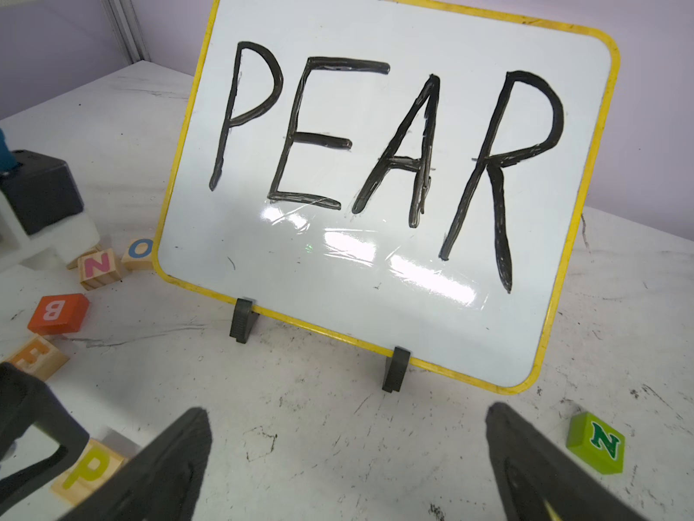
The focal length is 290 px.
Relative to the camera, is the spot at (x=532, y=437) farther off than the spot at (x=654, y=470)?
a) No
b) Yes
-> a
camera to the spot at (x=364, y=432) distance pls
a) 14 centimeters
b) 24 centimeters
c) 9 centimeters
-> b
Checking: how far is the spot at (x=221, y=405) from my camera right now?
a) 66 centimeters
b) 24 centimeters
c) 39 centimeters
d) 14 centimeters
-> b
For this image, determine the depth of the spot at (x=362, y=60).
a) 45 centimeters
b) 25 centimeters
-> b
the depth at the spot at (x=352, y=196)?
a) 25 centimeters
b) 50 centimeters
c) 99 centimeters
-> a
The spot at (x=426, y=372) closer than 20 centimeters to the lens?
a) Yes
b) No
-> b
